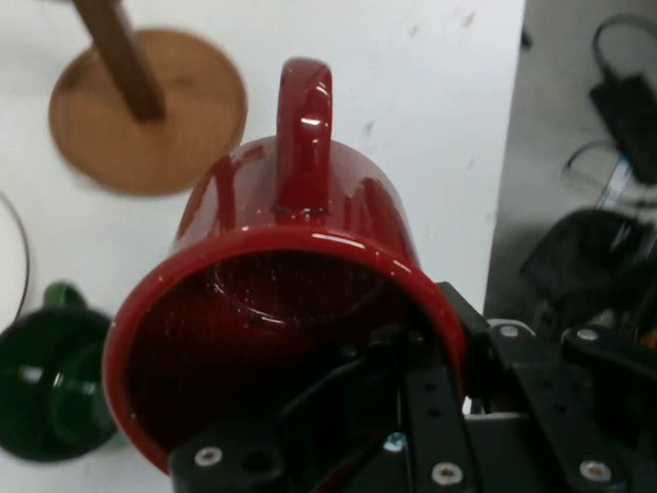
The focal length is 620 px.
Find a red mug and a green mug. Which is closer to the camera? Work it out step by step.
Red mug: at (299, 267), depth ~ 22.3 cm
Green mug: at (51, 381), depth ~ 40.5 cm
Compare the depths: 22.3 < 40.5
Closer: red mug
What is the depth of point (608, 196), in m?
1.026
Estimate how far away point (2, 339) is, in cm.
35.7
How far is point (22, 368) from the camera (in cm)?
37.9
